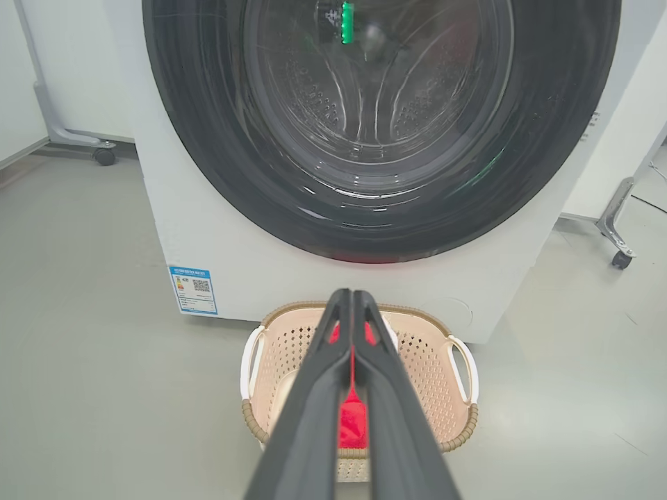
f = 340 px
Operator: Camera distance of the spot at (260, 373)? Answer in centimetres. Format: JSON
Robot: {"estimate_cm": 42.3}
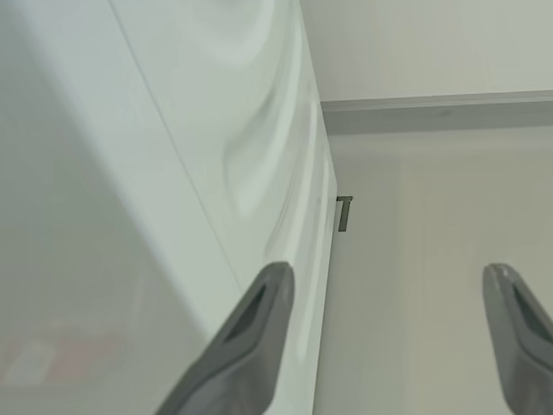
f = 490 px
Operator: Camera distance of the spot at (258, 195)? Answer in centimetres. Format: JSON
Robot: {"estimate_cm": 35.2}
